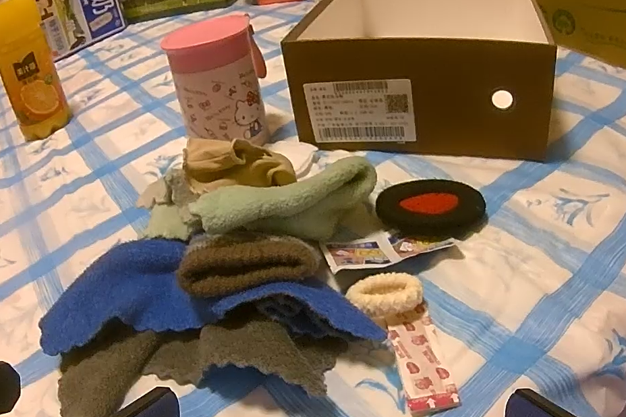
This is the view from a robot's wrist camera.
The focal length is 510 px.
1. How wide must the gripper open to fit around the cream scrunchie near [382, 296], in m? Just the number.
0.047
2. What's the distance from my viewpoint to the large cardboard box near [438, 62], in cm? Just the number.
40.4
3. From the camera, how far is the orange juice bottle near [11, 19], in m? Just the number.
0.529
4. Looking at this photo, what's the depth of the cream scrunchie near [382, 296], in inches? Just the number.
12.8
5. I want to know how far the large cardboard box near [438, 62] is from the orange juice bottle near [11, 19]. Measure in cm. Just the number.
58.5
